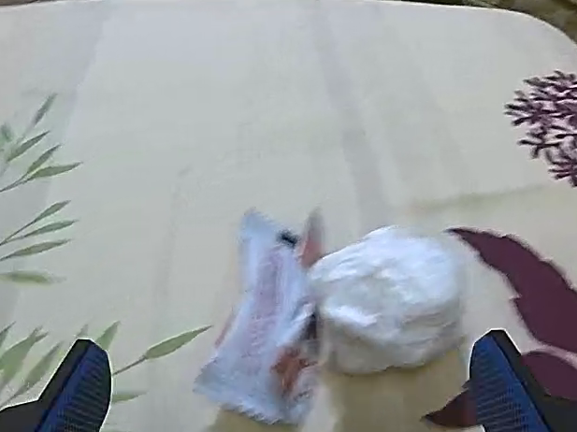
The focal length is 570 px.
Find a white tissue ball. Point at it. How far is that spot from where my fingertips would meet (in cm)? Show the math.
Where the fingertips would meet: pixel (287, 350), depth ≈ 13.1 cm
White tissue ball: pixel (387, 295), depth ≈ 14.7 cm
Ahead = object depth - fingertip depth = 14.7 - 13.1 = 1.6 cm
Right of the fingertips ≈ 2.6 cm
Down from the fingertips ≈ -1.0 cm
Straight-line distance = sqrt(ahead^2 + right^2 + down^2) = sqrt(1.6^2 + 2.6^2 + (-1.0)^2) = 3.2 cm
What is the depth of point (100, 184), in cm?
21.8
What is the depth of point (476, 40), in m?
0.337
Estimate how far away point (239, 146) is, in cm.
24.2
